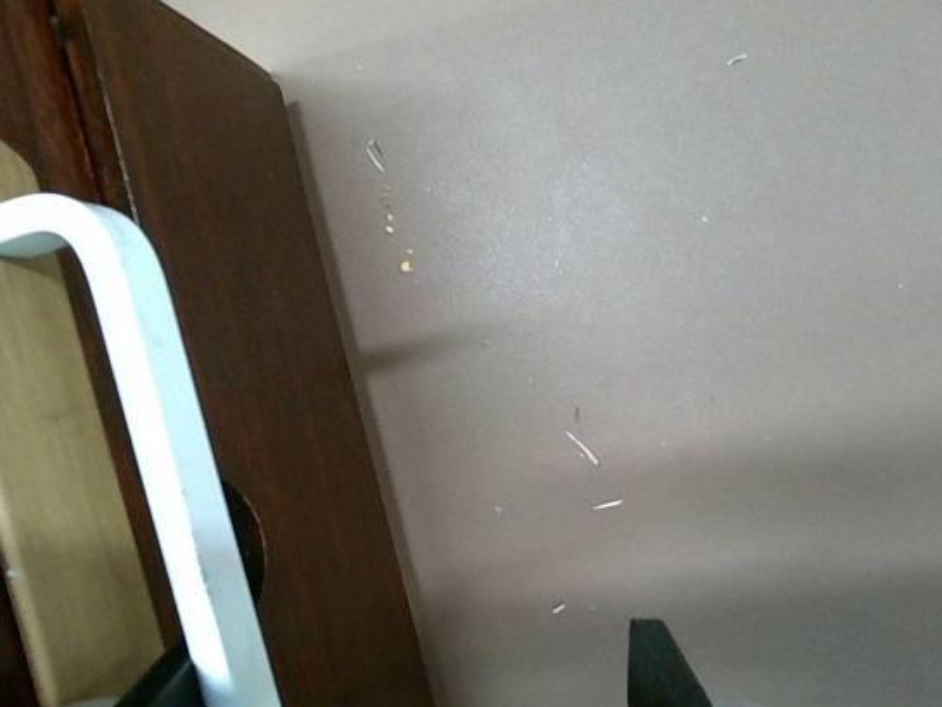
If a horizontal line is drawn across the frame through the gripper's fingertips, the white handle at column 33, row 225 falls above it.
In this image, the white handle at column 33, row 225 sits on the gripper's left.
